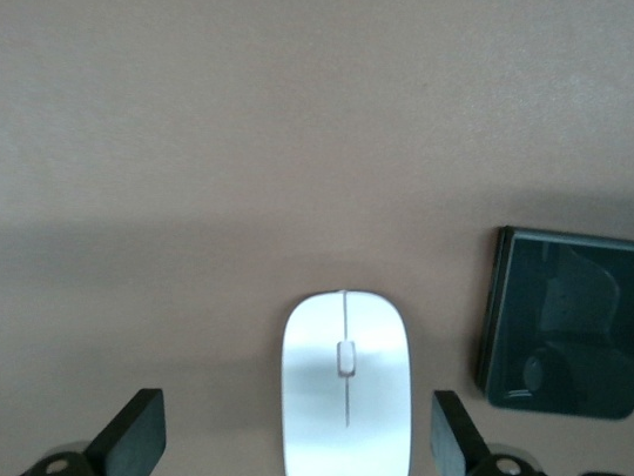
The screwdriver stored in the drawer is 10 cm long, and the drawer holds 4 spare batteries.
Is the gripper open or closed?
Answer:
It is open.
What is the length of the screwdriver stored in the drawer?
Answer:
The screwdriver stored in the drawer is 10 cm long.
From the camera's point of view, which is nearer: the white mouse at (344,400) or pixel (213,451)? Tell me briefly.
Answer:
The white mouse at (344,400), by the look of it.
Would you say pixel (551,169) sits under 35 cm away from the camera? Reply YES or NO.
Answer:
YES.
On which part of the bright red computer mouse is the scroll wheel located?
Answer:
The computer mouse is white rather than red, and its scroll wheel is on the upper middle of its top.
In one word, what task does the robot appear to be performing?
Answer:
Grasping
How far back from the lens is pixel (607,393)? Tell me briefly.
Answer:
I'd estimate 20.4 cm.
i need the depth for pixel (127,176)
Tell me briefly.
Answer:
I'd say 20.9 cm.
